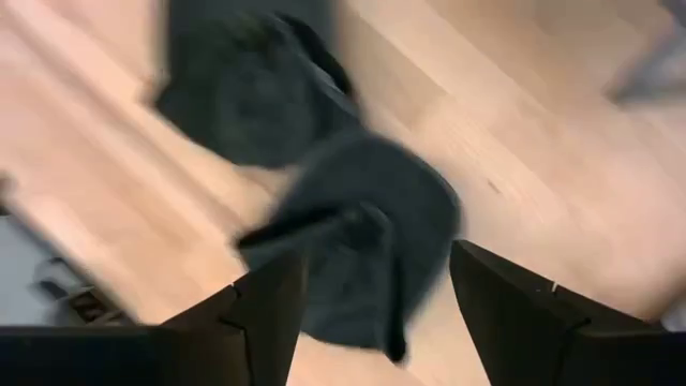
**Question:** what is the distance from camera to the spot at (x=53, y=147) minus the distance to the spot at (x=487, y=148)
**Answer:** about 6.1 centimetres

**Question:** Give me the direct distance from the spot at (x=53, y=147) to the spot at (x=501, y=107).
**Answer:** about 48.7 centimetres

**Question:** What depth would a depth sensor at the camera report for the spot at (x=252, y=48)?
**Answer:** about 33.2 centimetres

